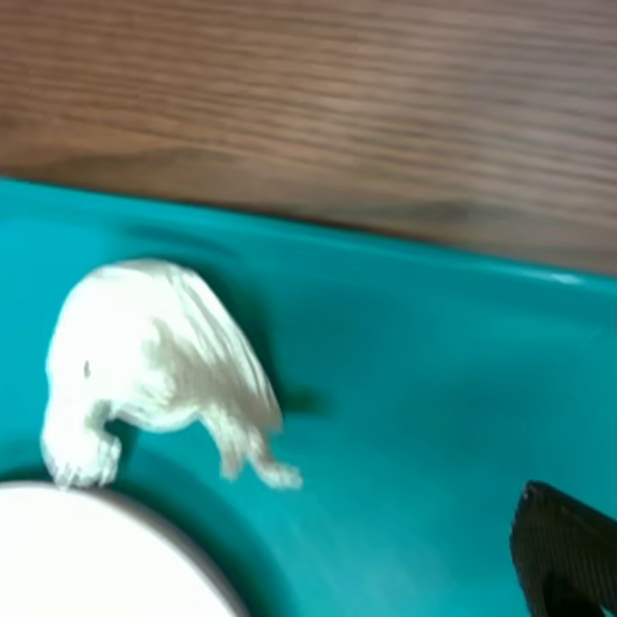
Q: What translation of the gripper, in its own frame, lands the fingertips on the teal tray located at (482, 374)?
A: It's 3.1 inches to the right, 1.0 inches down and 3.4 inches forward.
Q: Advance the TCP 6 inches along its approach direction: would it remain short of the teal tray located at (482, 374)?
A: No
